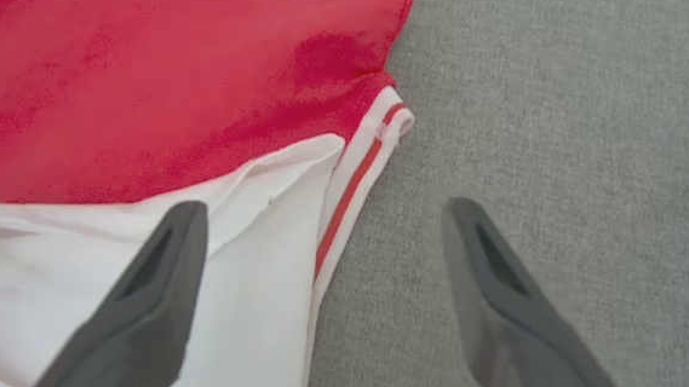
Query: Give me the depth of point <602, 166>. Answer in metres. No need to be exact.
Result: About 0.21 meters
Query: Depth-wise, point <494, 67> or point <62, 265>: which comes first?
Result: Point <62, 265>
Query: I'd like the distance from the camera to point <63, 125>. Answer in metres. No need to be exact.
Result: About 0.20 meters
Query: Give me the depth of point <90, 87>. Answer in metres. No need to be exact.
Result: About 0.21 meters
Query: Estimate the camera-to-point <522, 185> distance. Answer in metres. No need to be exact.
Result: About 0.21 meters
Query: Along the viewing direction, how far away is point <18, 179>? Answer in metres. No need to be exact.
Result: About 0.19 meters
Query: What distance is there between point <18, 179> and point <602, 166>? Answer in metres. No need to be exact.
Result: About 0.20 meters
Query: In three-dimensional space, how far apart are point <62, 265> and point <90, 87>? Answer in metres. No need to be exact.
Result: About 0.07 meters
